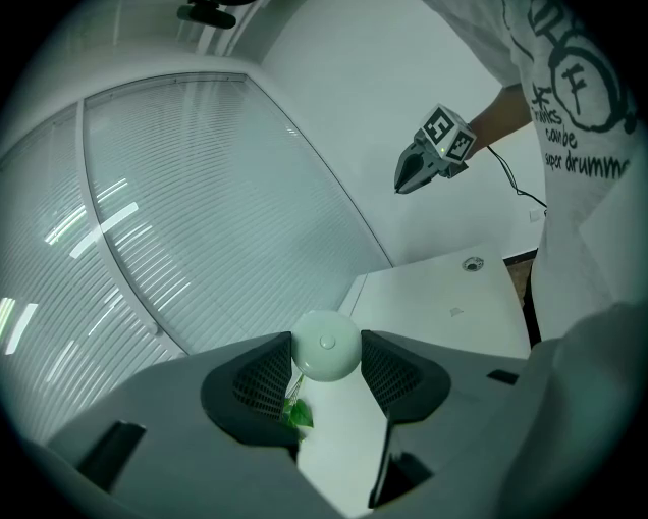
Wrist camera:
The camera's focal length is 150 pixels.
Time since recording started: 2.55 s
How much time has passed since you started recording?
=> 2.55 seconds
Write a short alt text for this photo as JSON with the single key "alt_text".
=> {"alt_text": "Fisheye wrist view of gripper fingers holding a round pale object, with a person holding another gripper near a window with blinds"}
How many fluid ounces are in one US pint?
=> 16 US fluid ounces
Camera distance of the spot at (222,321)?
=> around 416 millimeters
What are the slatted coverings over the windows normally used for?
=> Window blinds are normally used to control the light coming in and give privacy.
Is the spot at (409,324) at a shallower depth than the spot at (357,386)? Reply YES or NO.
=> NO
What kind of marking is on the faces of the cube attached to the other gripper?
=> The cube's white faces carry black-and-white square marker patterns.
Between the spot at (228,156) and the point located at (325,347), what's the distance?
=> around 784 millimeters
Determine whether the point located at (325,347) or the spot at (230,287) is closer to the camera.
=> the point located at (325,347)
